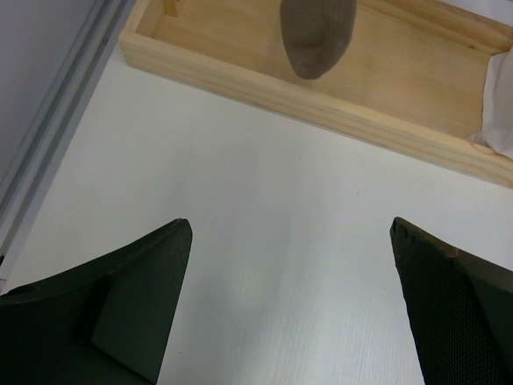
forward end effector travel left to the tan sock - 8.7 inches
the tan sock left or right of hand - right
